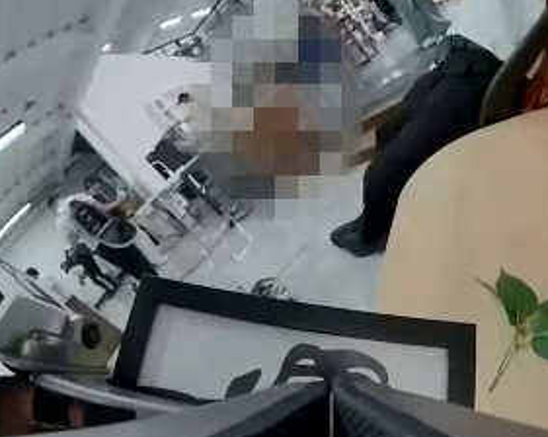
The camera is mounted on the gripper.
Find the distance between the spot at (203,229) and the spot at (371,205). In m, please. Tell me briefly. About 3.333 meters.
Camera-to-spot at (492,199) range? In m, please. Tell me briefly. Roughly 0.431 meters from the viewpoint.
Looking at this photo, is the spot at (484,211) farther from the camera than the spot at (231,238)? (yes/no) no
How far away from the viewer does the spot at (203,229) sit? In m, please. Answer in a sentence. The spot at (203,229) sits about 4.136 meters away.
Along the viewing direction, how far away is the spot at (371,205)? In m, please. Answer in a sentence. The spot at (371,205) sits about 1.092 meters away.
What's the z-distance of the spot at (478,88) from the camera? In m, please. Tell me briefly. 0.650 meters or so.
